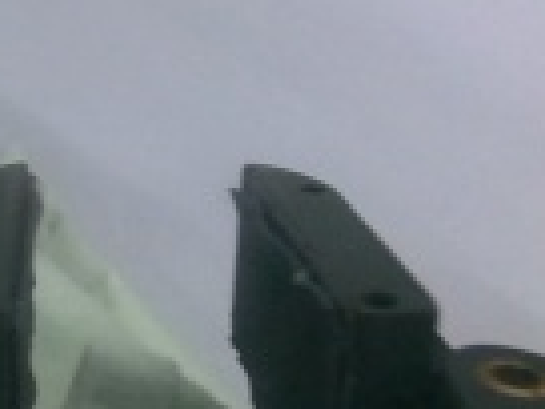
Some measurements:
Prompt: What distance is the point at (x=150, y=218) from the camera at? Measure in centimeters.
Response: 17.5

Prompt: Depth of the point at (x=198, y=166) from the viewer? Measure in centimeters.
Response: 18.3

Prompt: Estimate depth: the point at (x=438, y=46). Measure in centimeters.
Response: 21.2

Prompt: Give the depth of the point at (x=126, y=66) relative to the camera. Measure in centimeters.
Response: 19.4

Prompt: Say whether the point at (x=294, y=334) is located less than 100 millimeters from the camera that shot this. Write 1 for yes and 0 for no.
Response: 1

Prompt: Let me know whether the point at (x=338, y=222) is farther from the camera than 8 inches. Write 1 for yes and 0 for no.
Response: 0

